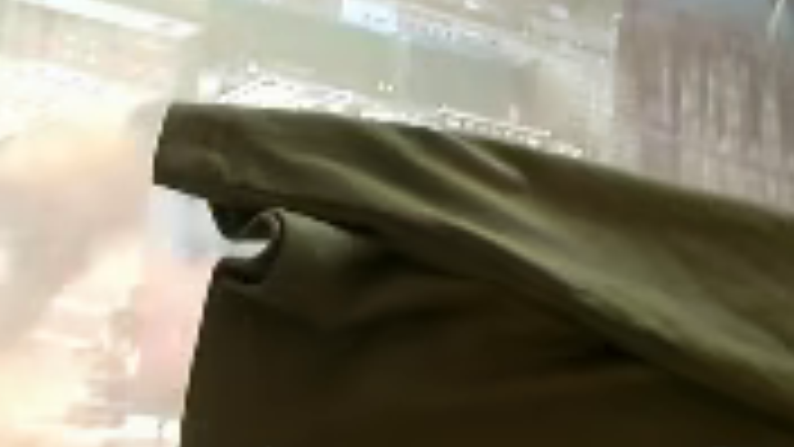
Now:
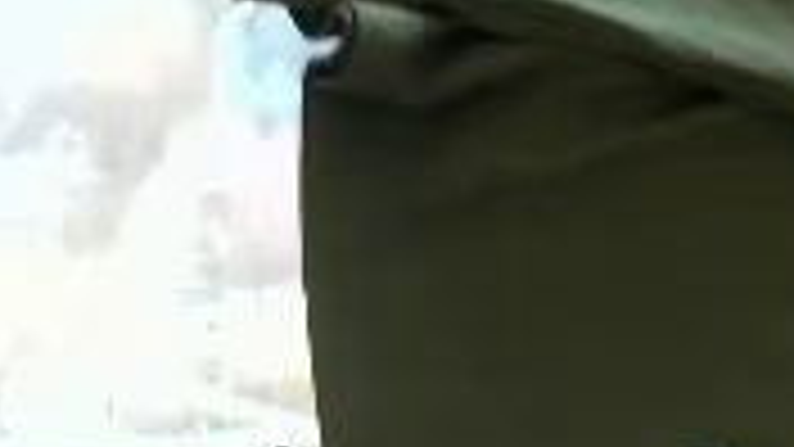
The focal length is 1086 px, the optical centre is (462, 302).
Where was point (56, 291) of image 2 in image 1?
out of view
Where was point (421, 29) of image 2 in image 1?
[349, 248]
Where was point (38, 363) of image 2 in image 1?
out of view
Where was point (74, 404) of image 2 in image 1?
out of view
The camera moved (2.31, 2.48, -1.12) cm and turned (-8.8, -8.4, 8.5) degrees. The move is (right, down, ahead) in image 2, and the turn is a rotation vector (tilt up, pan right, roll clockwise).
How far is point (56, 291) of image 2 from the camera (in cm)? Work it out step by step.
Same point in image 1: out of view, so can't triangulate
Estimated depth ≈ 37.1 cm
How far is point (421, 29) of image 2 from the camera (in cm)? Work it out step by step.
Same point in image 1: (349, 248)
Lens distortion: small
With the camera's turn undone = (349, 248) rotated by (8.8, 8.4, -8.5) degrees = (488, 85)
Disparity in x = 488 − 421 = 67 px
Pixels from centre = 488 − 462 = 26 px
Depth = (focal length × move right − pixels from centre × move ahead) / disparity = (1086 × 2.31 − 26 × (-1.12)) / 67 = (2508.66 − (-29.12)) / 67 = 2537.78 / 67 = 37.9 cm
